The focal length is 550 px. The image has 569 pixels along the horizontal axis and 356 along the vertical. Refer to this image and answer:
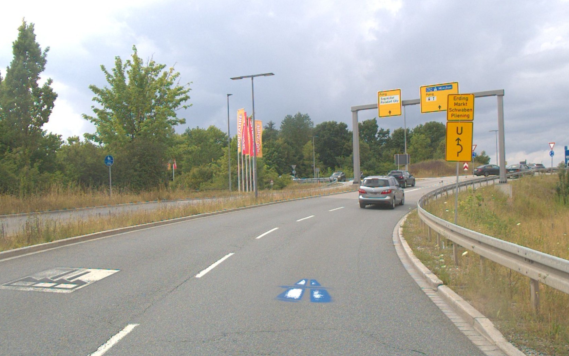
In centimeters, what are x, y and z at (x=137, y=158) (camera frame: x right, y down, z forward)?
(-982, -127, 3652)

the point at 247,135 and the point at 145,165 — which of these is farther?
the point at 247,135

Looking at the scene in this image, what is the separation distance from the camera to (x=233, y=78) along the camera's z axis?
1229 inches

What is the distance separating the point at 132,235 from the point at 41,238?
2595 mm

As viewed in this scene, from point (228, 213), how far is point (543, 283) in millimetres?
18494

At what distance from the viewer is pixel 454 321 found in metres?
6.29

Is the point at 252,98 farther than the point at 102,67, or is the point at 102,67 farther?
the point at 102,67

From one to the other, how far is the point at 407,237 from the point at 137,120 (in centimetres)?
2902

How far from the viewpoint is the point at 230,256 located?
11.3m

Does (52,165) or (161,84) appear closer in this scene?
(52,165)

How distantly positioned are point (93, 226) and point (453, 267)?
33.5 ft

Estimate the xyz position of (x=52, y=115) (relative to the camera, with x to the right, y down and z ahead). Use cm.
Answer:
(-1049, -269, 2454)

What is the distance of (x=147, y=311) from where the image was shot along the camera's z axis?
6504 mm

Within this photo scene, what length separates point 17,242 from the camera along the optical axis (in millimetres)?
11557

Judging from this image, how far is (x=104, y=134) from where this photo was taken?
38.8 meters

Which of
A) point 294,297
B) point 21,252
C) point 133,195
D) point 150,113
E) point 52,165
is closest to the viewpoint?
point 294,297

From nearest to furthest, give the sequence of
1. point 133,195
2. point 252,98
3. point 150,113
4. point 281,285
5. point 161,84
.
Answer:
point 281,285 < point 252,98 < point 133,195 < point 161,84 < point 150,113

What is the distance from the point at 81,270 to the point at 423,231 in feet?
31.4

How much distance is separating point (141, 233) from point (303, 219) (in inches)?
295

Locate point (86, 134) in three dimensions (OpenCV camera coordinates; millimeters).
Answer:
(-14740, -3119, 40420)

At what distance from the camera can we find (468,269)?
8.60 m

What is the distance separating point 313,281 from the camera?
8578mm

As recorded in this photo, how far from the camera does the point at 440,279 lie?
833cm
